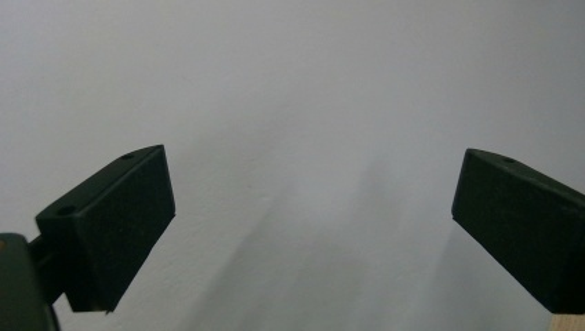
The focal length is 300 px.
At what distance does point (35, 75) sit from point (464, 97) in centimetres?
27.8

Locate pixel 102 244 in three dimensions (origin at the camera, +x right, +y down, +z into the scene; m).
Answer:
(-0.042, 0.018, 0.066)

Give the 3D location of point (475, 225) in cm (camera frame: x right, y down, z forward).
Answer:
(4.8, 1.6, 7.8)

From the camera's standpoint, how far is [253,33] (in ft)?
0.689

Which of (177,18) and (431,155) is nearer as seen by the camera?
(431,155)

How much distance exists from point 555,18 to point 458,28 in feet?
0.206

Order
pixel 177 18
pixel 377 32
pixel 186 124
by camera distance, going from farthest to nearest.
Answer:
1. pixel 177 18
2. pixel 377 32
3. pixel 186 124

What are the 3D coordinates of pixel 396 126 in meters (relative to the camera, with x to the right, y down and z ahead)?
(0.056, -0.021, 0.162)

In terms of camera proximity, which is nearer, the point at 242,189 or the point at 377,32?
the point at 242,189

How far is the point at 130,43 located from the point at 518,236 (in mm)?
247

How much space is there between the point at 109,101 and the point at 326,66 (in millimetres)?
138

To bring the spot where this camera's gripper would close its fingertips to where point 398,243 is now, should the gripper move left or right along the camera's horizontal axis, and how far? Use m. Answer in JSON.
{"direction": "right", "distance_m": 0.036}

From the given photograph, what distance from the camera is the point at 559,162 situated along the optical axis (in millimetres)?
144

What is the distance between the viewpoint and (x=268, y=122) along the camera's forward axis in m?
0.170

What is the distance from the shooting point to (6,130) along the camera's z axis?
0.595 ft

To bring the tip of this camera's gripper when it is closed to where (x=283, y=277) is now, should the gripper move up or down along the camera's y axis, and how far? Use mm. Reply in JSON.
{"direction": "down", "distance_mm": 46}

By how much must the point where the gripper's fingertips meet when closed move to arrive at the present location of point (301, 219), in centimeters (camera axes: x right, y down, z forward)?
(-0.6, 2.3, 2.8)

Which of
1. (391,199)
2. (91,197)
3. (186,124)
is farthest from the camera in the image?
(186,124)

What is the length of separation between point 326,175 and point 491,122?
0.311 ft

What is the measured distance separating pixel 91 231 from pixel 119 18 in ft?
0.758

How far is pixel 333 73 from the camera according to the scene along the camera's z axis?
185 mm

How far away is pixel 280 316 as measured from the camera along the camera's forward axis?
0.120m

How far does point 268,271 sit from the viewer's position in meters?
0.129

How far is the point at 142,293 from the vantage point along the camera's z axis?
12.8 cm

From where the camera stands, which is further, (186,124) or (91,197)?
(186,124)

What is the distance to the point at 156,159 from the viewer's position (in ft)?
0.286

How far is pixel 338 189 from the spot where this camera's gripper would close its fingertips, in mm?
38
